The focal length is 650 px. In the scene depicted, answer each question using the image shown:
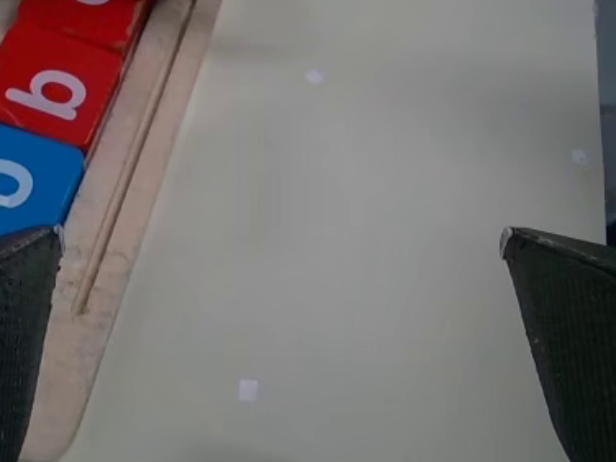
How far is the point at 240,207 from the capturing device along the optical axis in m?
0.169

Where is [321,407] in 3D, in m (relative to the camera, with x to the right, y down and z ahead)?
(0.003, 0.041, 0.153)

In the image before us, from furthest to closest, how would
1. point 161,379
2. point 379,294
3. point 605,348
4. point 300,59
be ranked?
point 300,59 → point 379,294 → point 161,379 → point 605,348

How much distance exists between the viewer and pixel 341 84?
194 millimetres

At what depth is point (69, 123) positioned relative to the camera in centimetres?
15.8

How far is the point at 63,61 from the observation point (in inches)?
6.45

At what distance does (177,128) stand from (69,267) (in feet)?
0.159

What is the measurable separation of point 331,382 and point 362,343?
0.51 inches

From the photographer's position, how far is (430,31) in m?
0.210

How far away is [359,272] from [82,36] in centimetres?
9.8

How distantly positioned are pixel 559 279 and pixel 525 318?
0.039 ft

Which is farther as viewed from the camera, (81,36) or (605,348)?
(81,36)

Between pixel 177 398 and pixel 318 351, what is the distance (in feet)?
0.117

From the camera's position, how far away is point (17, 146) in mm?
151

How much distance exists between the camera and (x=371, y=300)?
6.60 inches

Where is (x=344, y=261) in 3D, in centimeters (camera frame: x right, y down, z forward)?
(0.9, 0.8, 17.1)

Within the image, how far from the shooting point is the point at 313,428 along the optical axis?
0.495 feet

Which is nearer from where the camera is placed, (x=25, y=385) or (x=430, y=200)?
(x=25, y=385)

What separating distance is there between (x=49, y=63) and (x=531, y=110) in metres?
0.144

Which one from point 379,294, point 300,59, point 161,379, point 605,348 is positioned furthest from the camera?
point 300,59

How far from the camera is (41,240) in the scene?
0.089 metres

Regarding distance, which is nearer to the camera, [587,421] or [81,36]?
[587,421]

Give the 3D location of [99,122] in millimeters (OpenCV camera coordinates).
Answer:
(-55, -29, 163)
